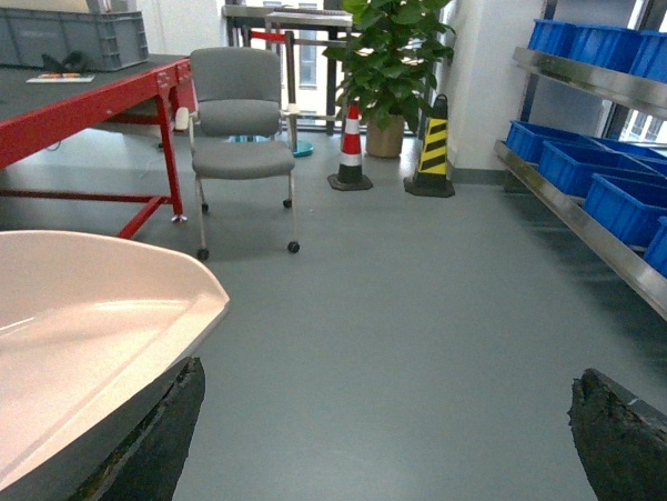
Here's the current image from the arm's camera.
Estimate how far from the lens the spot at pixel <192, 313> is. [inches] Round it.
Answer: 11
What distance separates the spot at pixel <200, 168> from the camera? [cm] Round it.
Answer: 204
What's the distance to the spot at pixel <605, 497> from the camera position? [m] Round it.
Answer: 0.09
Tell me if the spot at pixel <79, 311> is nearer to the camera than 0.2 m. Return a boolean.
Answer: false
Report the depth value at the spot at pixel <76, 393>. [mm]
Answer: 237
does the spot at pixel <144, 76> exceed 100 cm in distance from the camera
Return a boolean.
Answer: true
